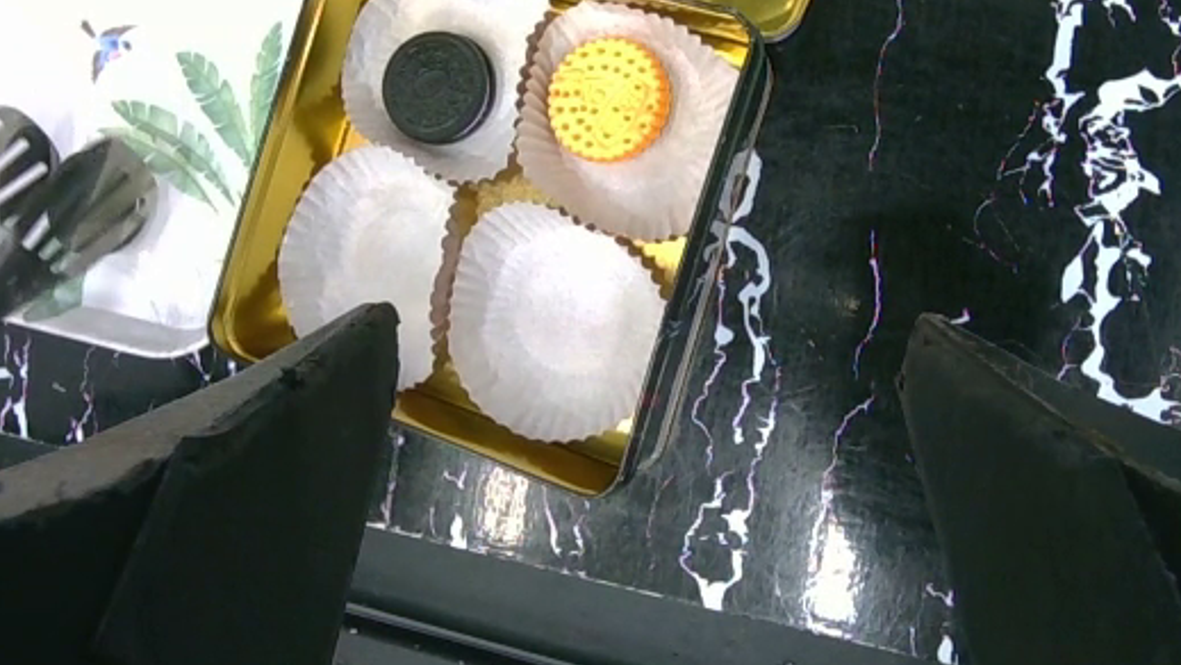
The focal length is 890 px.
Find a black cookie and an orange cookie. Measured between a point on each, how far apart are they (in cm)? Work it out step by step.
Black cookie: pixel (438, 87), depth ~ 35.4 cm
Orange cookie: pixel (608, 99), depth ~ 33.6 cm
Offset in the image plane ~ 6.9 cm
Depth offset = 35.4 - 33.6 = 1.8 cm
Straight-line distance = sqrt(offset in the image plane**2 + depth offset**2) = sqrt(6.9**2 + 1.8**2) = 7.1 cm
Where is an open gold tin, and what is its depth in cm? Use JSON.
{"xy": [267, 276], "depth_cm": 35.2}
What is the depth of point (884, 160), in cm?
32.8
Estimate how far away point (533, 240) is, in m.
0.35
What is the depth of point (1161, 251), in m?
0.30
